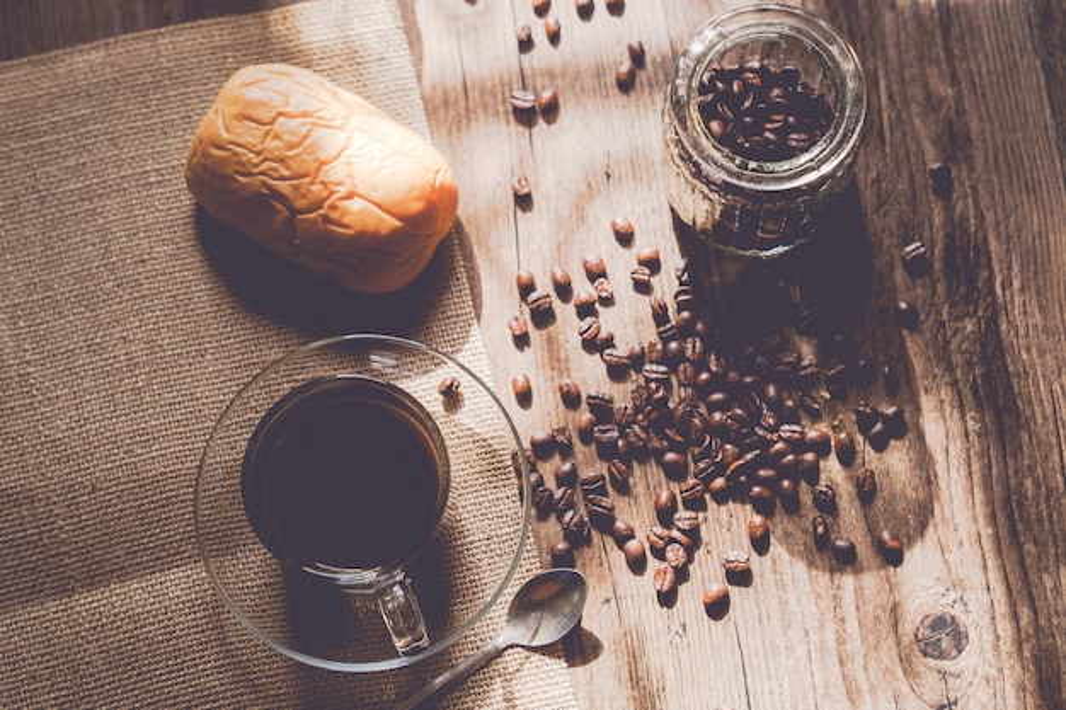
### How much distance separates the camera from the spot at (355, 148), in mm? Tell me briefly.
About 707mm.

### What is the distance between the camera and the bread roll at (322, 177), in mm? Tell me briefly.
I'd estimate 703mm.

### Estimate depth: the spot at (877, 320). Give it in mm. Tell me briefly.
Looks like 738mm.

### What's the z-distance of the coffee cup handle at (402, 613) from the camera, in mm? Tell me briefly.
About 656mm from the camera.

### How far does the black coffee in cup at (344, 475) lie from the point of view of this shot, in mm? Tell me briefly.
664mm, roughly.

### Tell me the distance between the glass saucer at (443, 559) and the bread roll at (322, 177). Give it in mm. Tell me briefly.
Roughly 168mm.

